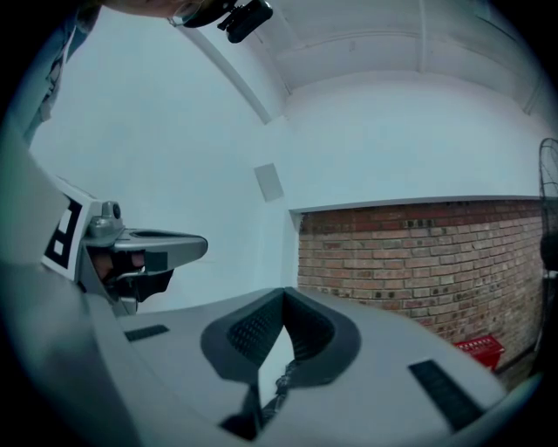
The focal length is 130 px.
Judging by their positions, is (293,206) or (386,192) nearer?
(386,192)

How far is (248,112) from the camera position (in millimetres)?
768

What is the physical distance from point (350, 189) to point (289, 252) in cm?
53.6

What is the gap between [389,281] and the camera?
602 millimetres

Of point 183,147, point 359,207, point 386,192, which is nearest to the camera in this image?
point 183,147

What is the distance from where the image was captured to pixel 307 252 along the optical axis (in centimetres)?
87.9

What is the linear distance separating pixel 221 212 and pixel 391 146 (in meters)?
1.091

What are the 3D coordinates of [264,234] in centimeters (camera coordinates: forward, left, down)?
(81.8, 11.2, 7.5)

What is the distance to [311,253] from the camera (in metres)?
0.864

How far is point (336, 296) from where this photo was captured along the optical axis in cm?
71.8

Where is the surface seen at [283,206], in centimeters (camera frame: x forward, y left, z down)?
(81.9, -0.9, -10.1)

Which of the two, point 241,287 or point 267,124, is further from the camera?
point 267,124

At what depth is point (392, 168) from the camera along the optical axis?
2.013 feet

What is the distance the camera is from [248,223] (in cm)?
73.0

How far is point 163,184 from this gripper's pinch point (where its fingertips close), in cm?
51.0

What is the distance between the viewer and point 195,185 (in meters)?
0.468

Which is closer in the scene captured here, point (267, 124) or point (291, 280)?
point (291, 280)

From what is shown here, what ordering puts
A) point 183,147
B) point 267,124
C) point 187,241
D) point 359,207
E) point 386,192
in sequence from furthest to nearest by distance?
point 267,124 > point 359,207 > point 386,192 > point 183,147 > point 187,241

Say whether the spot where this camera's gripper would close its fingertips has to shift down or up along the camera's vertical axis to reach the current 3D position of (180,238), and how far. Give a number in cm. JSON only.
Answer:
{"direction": "up", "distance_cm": 3.5}

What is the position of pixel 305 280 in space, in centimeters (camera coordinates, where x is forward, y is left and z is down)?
(83.1, -15.5, 39.0)

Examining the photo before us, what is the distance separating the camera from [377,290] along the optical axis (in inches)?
24.35

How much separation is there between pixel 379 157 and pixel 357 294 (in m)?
0.853

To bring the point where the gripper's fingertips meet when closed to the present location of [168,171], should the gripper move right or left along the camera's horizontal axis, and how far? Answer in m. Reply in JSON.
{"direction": "left", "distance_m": 0.403}

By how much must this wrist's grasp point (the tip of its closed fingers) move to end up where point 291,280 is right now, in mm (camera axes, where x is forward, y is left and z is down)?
(707, -67, 326)

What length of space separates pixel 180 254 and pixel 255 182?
75.2 centimetres

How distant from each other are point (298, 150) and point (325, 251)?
2.582ft

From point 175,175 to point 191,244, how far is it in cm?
43.8
